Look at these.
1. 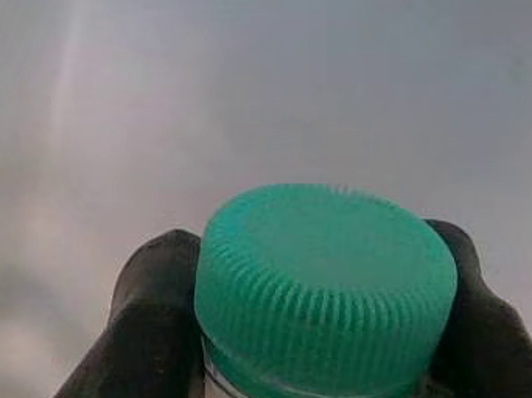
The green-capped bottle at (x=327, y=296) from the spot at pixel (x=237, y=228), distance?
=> About 0.016 m, straight-line.
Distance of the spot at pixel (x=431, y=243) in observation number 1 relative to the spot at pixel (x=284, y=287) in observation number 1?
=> I get 0.023 m.
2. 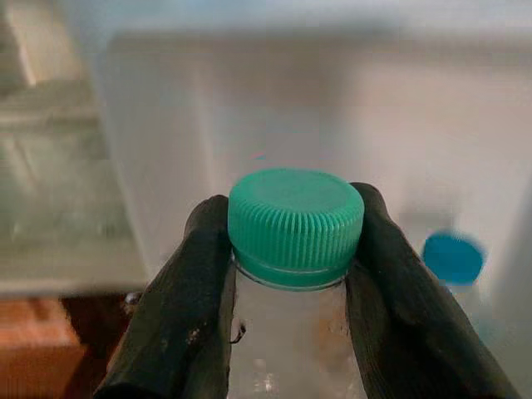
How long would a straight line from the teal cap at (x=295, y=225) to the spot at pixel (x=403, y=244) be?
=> Around 0.024 m, point to point.
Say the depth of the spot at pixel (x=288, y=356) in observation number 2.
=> About 0.089 m from the camera.
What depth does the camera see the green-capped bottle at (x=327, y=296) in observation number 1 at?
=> It's 0.067 m away.
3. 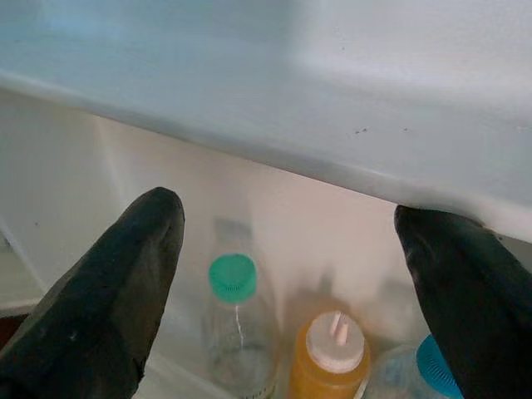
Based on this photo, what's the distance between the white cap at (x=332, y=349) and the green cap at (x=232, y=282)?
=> They're about 0.070 m apart.
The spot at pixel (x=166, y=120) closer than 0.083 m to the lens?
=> no
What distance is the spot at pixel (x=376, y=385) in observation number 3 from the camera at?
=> About 0.191 m from the camera.
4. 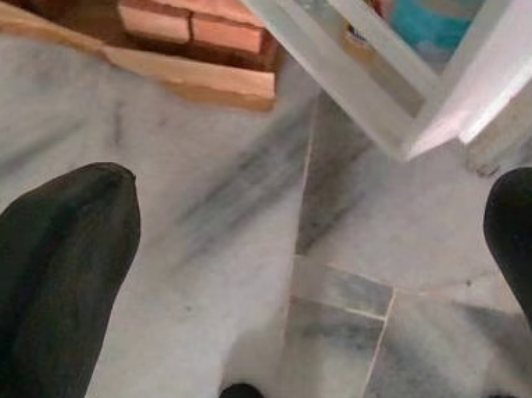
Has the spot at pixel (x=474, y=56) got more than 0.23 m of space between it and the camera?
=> yes
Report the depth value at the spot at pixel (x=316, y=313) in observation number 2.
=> Estimated at 0.079 m.
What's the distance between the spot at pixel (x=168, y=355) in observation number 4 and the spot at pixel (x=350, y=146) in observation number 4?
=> Looks like 0.360 m.
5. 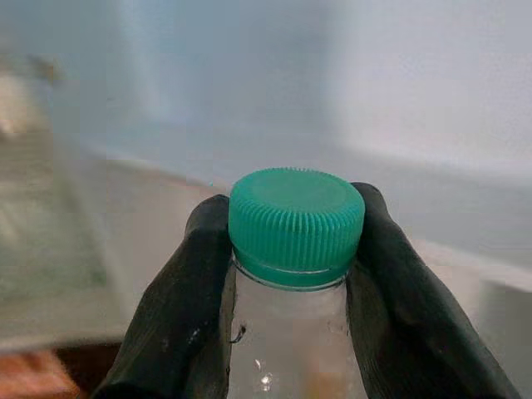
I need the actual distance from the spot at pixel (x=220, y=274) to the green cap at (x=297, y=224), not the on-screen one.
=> The distance is about 0.017 m.
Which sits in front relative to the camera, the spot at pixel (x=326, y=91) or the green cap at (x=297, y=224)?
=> Closer: the green cap at (x=297, y=224)
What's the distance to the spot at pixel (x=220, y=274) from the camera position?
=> 0.064 m from the camera.
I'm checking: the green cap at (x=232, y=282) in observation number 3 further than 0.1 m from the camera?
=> yes
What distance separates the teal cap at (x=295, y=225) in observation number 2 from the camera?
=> The camera is 0.066 m from the teal cap at (x=295, y=225) in observation number 2.
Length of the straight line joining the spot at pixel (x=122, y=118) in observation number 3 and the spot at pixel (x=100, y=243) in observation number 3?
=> That's roughly 0.061 m.
